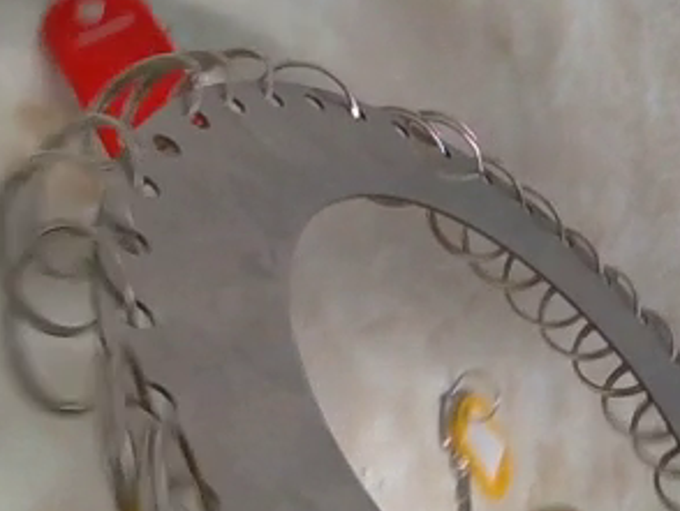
<question>Who is nearer to the camera, the spot at pixel (387,227) or the spot at pixel (174,158)?</question>
<answer>The spot at pixel (174,158).</answer>
<question>Who is nearer to the camera, the spot at pixel (1,68) or the spot at pixel (493,461)?</question>
<answer>The spot at pixel (1,68).</answer>
<question>Who is nearer to the camera, the spot at pixel (621,107) or the spot at pixel (75,255)?</question>
<answer>The spot at pixel (75,255).</answer>
<question>What's the distance between the spot at pixel (387,227) and the spot at pixel (230,426)?</question>
<answer>19.6 cm.</answer>
<question>How far away does the spot at pixel (230,426) sit from the point where this was shot?</question>
<answer>9.8 cm.</answer>
<question>Next, the distance between the spot at pixel (75,255) and the spot at pixel (621,107).</question>
<answer>37.0 cm.</answer>
<question>Next, the distance between the spot at pixel (493,461) and the spot at pixel (1,68).</question>
<answer>22.5 cm.</answer>
